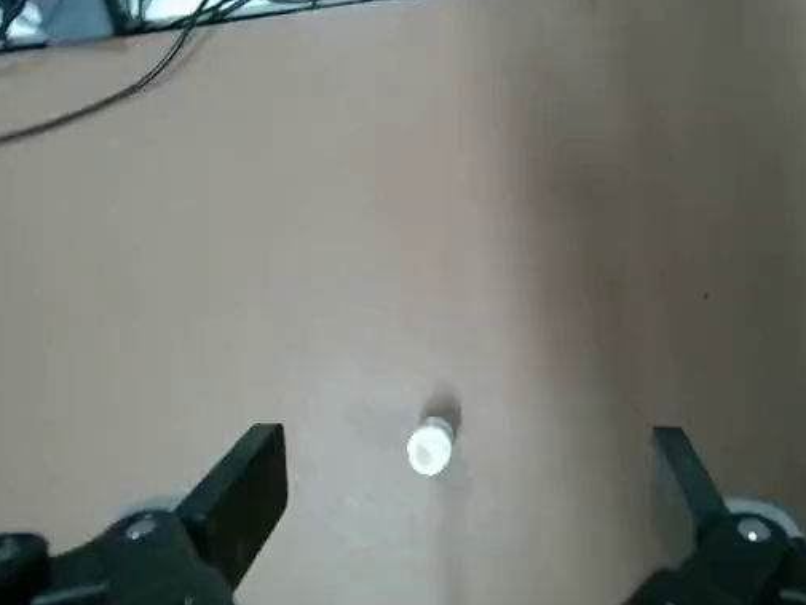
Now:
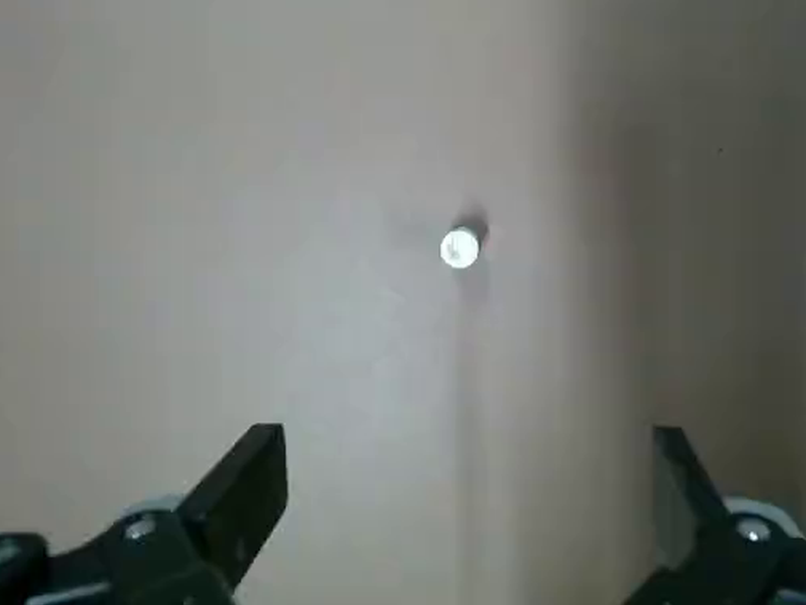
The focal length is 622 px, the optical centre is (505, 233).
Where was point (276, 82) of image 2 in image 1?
[213, 281]
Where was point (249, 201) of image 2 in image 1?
[192, 416]
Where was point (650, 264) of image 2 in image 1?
[647, 432]
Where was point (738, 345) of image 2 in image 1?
hidden
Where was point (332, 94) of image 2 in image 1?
[275, 288]
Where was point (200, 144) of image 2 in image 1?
[133, 358]
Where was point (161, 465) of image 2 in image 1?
out of view
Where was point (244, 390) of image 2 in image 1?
out of view
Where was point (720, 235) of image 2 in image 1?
[720, 390]
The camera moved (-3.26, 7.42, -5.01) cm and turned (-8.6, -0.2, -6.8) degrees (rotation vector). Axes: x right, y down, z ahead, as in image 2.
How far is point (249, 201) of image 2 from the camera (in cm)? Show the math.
Match in image 1: (192, 416)
Lens distortion: small
With the camera's turn undone = (192, 416) rotated by (8.6, 0.2, 6.8) degrees = (190, 282)
Shift in y = 282 - 201 = 81 px
Pixels from centre = 282 - 233 = 49 px
Depth = (focal length * move down - pixels from centre * move ahead) / shift = (622 * 7.42 - 49 * (-5.01)) / 81 = (4615.24 - (-245.49)) / 81 = 4860.73 / 81 = 60.0 cm
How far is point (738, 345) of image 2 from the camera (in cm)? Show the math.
Match in image 1: hidden, so can't triangulate
Estimated depth: about 61.4 cm
